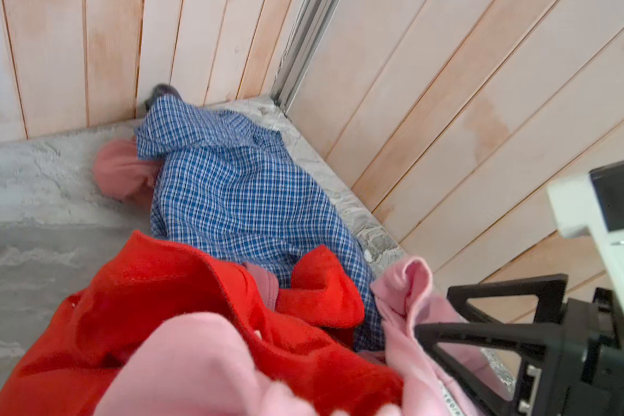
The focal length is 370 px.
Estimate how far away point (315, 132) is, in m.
0.679
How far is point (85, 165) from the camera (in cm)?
41.7
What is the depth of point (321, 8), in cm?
55.2
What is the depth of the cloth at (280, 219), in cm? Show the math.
Actual span: about 24.0 cm
Edge pixels: (136, 139), (370, 270)
Span in the image = sqrt((370 - 136)^2 + (270 - 139)^2) = 268 px
Depth = focal length * actual span / span in the image = 370 * 24.0 / 268 = 33.1 cm
